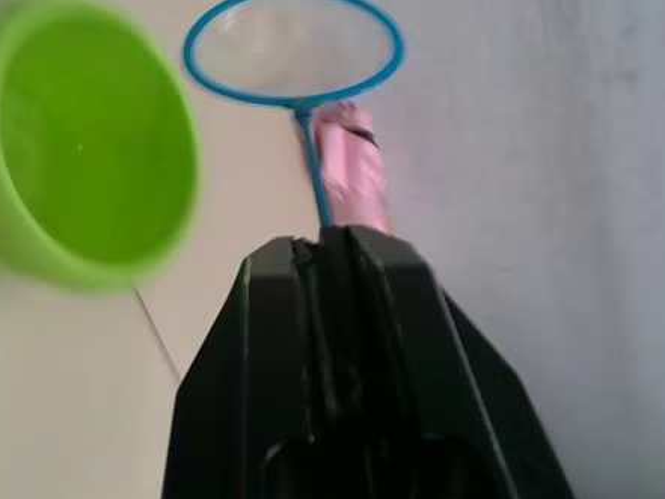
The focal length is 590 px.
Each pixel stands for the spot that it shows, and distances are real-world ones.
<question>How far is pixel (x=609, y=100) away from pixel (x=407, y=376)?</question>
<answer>26.4 inches</answer>
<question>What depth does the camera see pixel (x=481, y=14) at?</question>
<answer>25.1 inches</answer>
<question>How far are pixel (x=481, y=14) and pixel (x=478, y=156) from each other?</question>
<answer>6.3 inches</answer>
